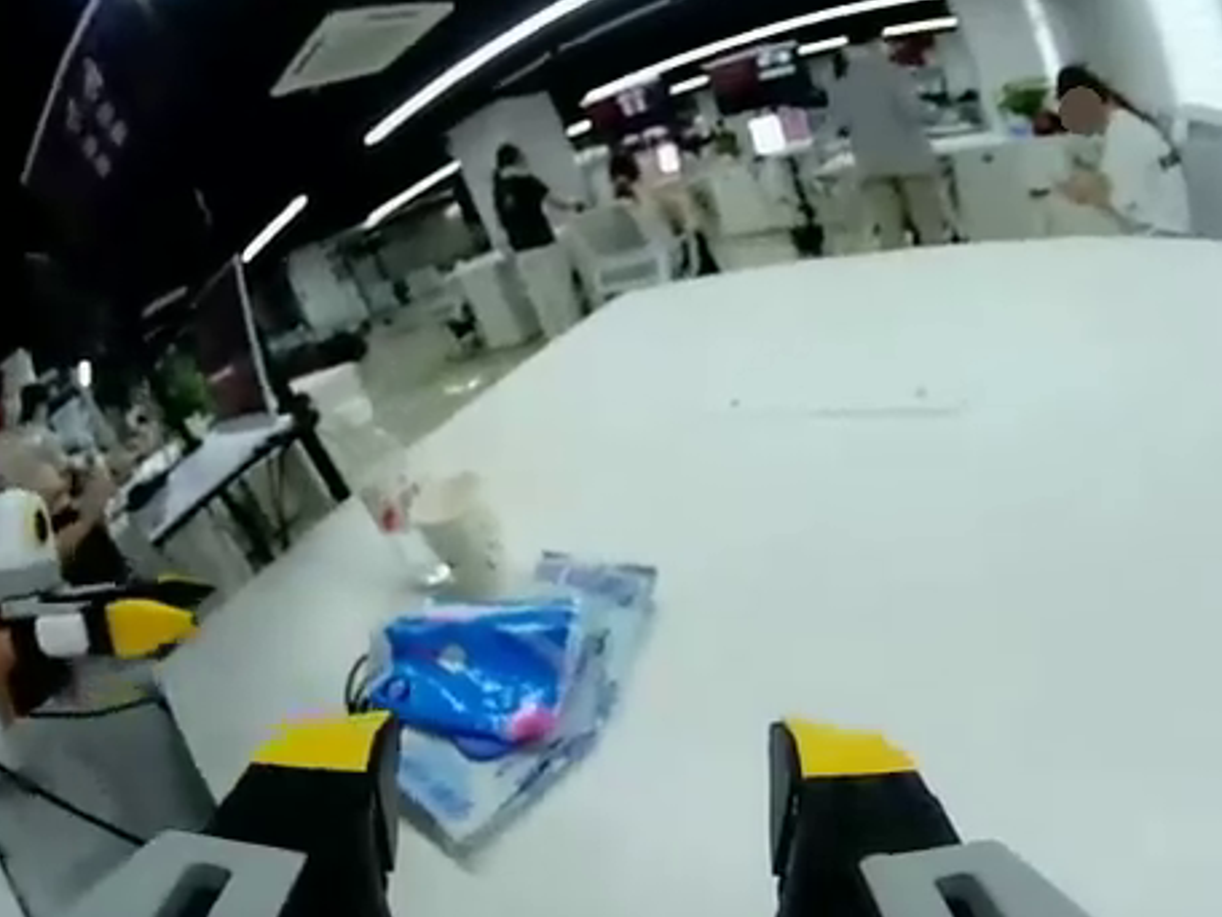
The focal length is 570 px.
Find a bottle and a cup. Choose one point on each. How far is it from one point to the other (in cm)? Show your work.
Bottle: pixel (368, 454), depth ≈ 46.1 cm
Cup: pixel (451, 516), depth ≈ 43.4 cm
Difference across the image ≈ 9.2 cm
Depth difference = 46.1 − 43.4 = 2.7 cm
Straight-line distance = √(difference across the image² + depth difference²) = √(9.2² + 2.7²) = 9.6 cm
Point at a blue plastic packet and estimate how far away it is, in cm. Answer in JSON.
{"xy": [475, 671], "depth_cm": 33.2}
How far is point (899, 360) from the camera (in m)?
0.54
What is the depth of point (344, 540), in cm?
67.8
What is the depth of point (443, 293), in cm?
500.1
